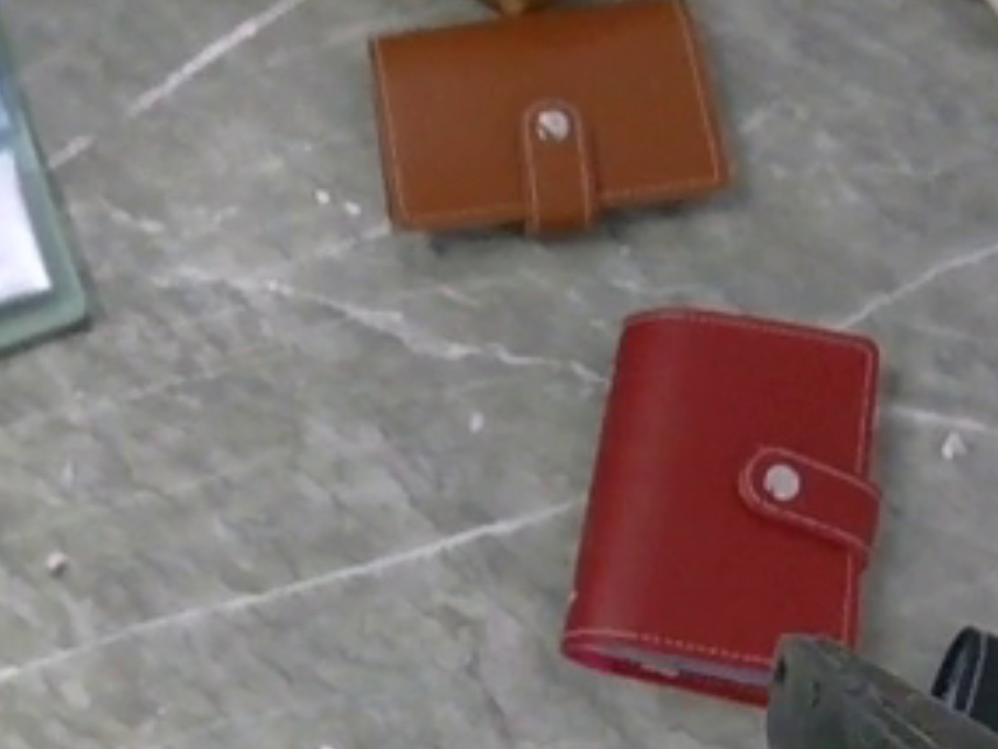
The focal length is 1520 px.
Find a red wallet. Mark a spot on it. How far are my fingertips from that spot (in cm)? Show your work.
Where the fingertips would meet: pixel (315, 670), depth ~ 14.9 cm
Red wallet: pixel (726, 505), depth ~ 42.1 cm
Ahead = object depth - fingertip depth = 42.1 - 14.9 = 27.2 cm
Right of the fingertips ~ 10.3 cm
Down from the fingertips ~ -1.1 cm
Total distance = sqrt(ahead**2 + right**2 + down**2) = sqrt(27.2**2 + 10.3**2 + (-1.1)**2) = 29.1 cm
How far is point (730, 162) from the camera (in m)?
0.489
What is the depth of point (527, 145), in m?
0.469
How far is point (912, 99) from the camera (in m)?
0.494
